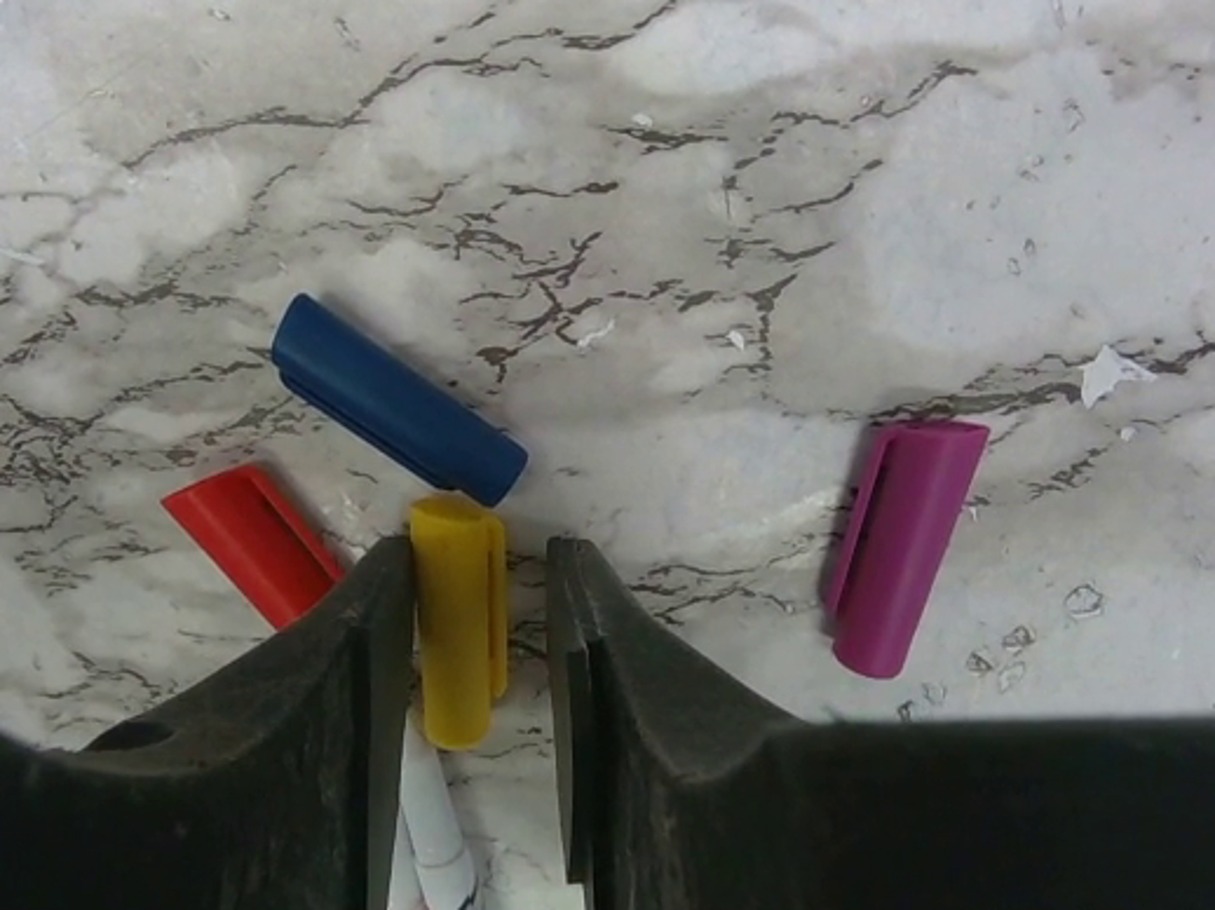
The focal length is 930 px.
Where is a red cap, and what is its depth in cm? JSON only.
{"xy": [254, 540], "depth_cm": 14.4}
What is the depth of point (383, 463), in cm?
14.9
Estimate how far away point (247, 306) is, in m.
0.143
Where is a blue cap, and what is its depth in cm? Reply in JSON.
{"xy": [397, 397], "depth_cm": 13.6}
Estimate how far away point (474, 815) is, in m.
0.167
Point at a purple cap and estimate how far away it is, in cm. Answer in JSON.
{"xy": [904, 540], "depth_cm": 13.7}
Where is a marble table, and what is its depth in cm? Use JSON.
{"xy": [754, 158], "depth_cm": 13.3}
